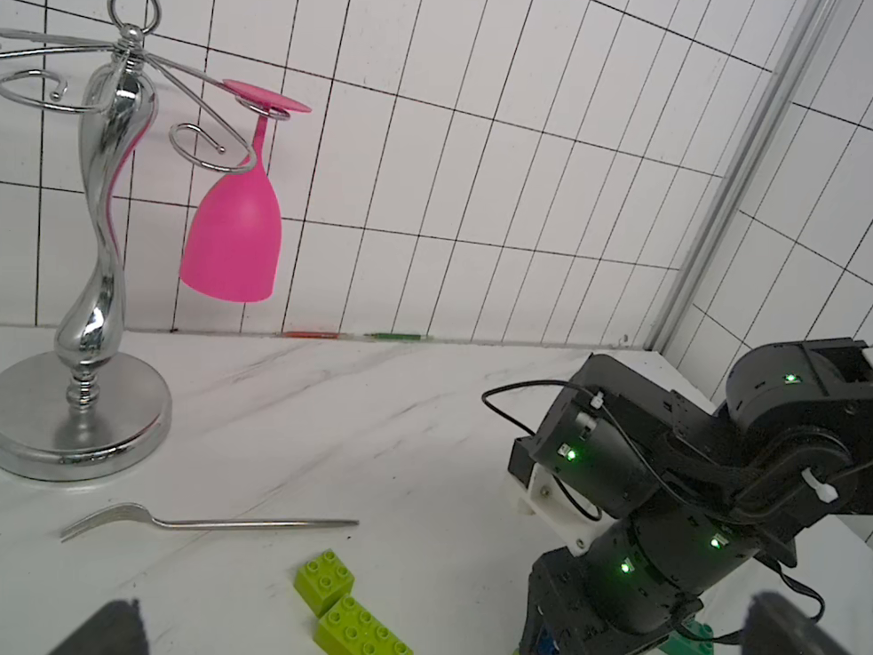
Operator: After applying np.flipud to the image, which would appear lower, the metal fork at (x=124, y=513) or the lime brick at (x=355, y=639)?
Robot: The metal fork.
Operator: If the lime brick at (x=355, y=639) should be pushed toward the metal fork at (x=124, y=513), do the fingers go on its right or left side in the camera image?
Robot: Right.
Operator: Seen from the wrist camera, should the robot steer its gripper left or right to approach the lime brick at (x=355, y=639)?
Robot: Left.
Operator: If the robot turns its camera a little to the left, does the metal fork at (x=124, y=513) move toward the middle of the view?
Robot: Yes.
